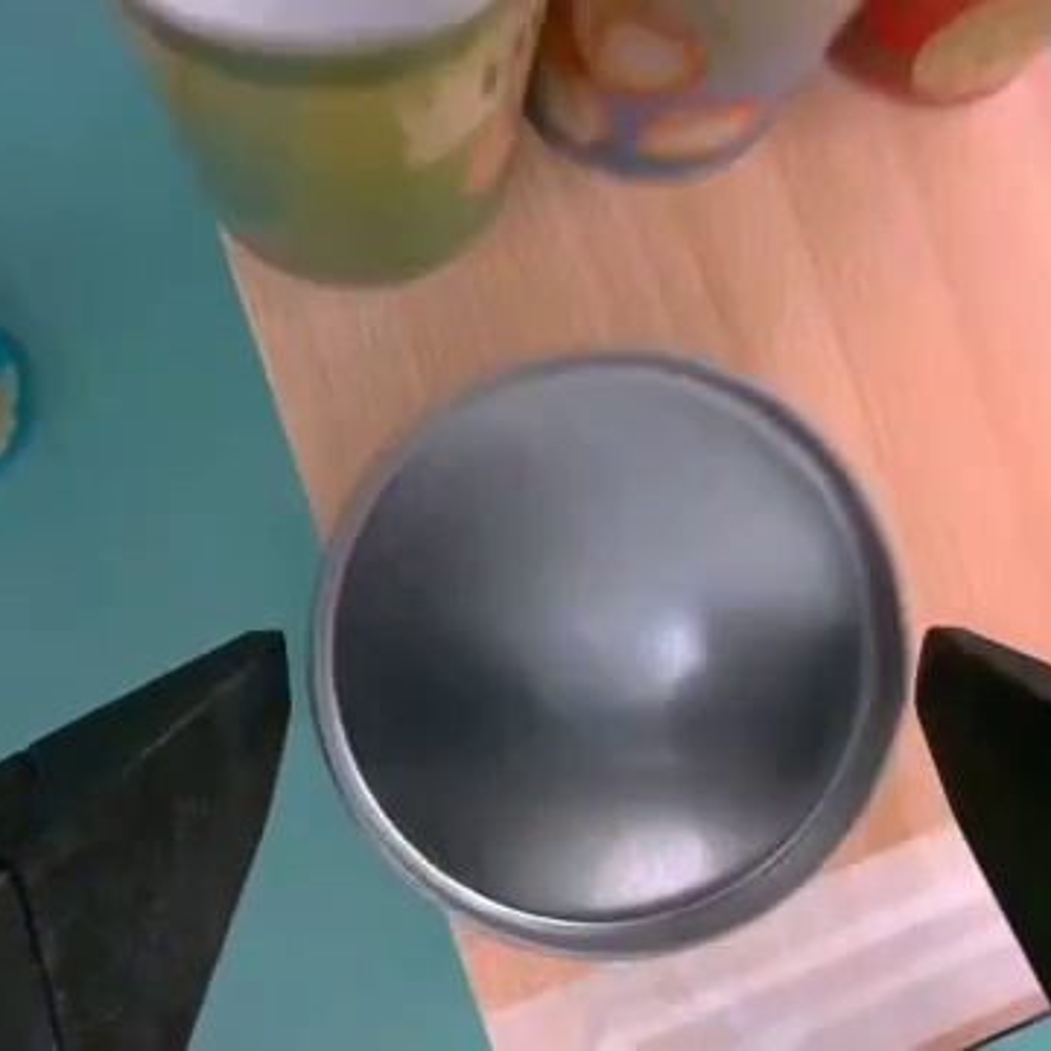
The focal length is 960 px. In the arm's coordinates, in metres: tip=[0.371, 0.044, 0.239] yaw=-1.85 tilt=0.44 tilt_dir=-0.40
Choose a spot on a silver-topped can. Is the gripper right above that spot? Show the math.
Silver-topped can: pixel (602, 672)
Going straight down, the gripper lands at: (611, 670)
Offset right in the image ≈ -0.001 m
Offset up in the image ≈ 0.000 m
Image right, in the arm's axes = (cos(yaw), sin(yaw)) = (cos(-1.85), sin(-1.85)) = (-0.276, -0.961)
Image up, in the arm's axes = (-sin(yaw), cos(yaw)) = (0.961, -0.276)
Move = offset right × image right + offset up × image up = -0.001 × (-0.276, -0.961) + 0.000 × (0.961, -0.276) = (0.000, 0.001) m
Target = tip + move = (0.371, 0.044) + (0.000, 0.001) = (0.371, 0.045) m
Length of the move = √(0.000² + 0.001²) = 0.001 m
Lined up (within 0.02 m)? 0.001 < 0.02, so yes
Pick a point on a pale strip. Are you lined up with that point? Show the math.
Pale strip: pixel (836, 979)
Going straight down, the gripper lands at: (611, 670)
Offset right in the image ≈ 0.061 m
Offset up in the image ≈ -0.075 m
Image right, in the arm's axes = (cos(yaw), sin(yaw)) = (cos(-1.85), sin(-1.85)) = (-0.276, -0.961)
Image up, in the arm's axes = (-sin(yaw), cos(yaw)) = (0.961, -0.276)
Move = offset right × image right + offset up × image up = 0.061 × (-0.276, -0.961) + (-0.075) × (0.961, -0.276) = (-0.089, -0.038) m
Target = tip + move = (0.371, 0.044) + (-0.089, -0.038) = (0.282, 0.006) m
Length of the move = √((-0.089)² + (-0.038)²) = 0.097 m
Lined up (within 0.02 m)? 0.097 ≥ 0.02, so no
